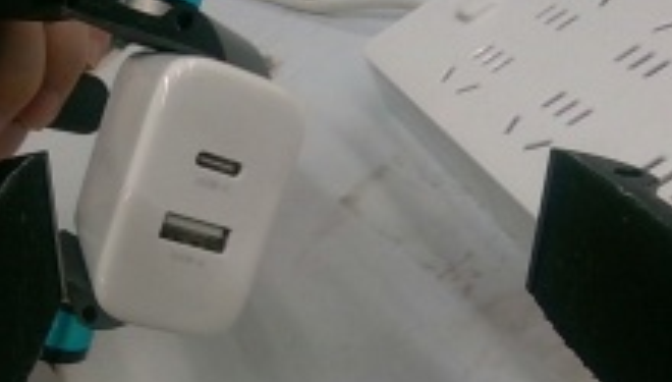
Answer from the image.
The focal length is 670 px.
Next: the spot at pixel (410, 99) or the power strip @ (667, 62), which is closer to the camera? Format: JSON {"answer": "power strip @ (667, 62)"}
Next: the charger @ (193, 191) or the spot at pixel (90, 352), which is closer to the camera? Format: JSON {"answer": "charger @ (193, 191)"}
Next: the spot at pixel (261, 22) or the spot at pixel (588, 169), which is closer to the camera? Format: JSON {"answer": "spot at pixel (588, 169)"}
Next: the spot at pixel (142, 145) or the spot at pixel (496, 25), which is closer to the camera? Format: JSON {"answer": "spot at pixel (142, 145)"}
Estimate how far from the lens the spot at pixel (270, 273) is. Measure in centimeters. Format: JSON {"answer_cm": 26.4}
